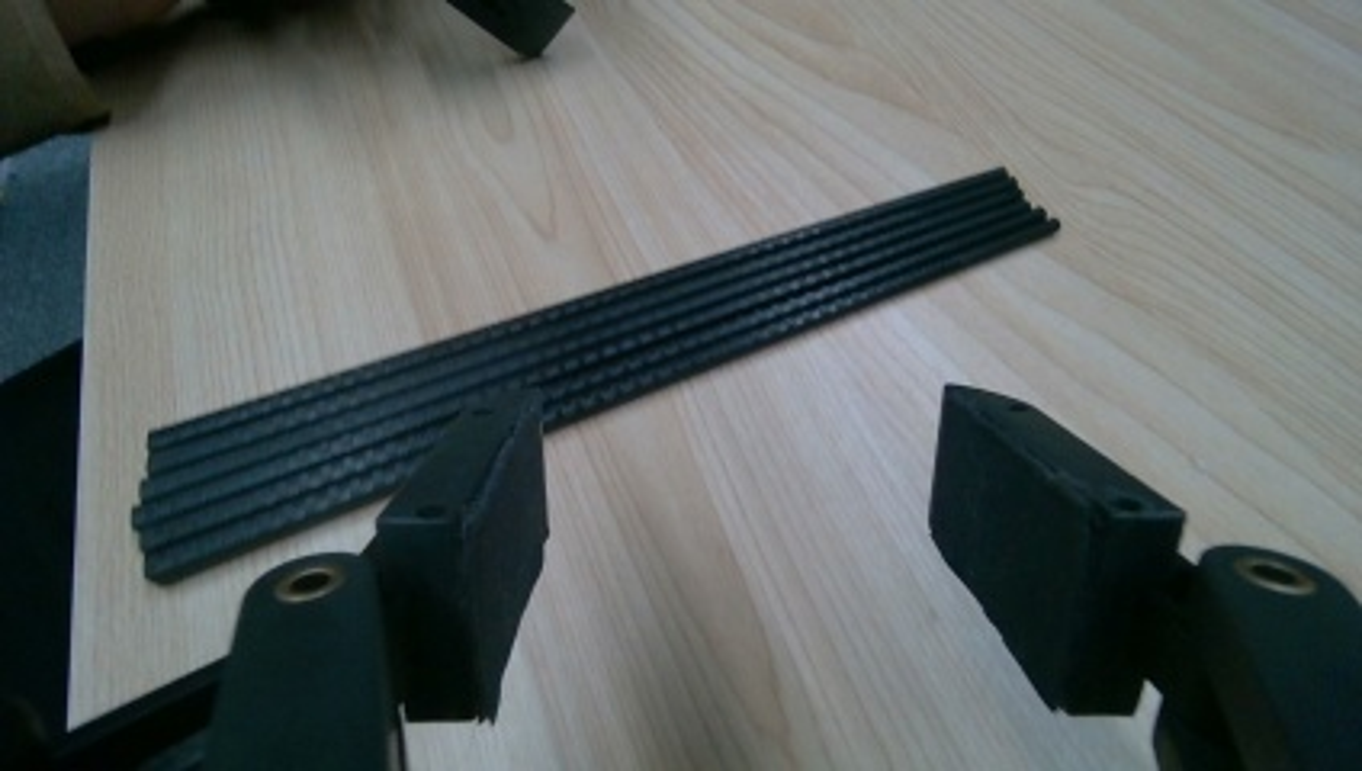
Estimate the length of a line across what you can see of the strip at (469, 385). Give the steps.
Physical span ~ 23.9 cm
Opposite edges: (135, 517), (1002, 176)
Span in the image = sqrt((1002 - 135)**2 + (517 - 176)**2) = 932 px
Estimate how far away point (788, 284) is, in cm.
18.5
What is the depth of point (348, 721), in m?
0.050
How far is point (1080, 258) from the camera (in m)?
0.192
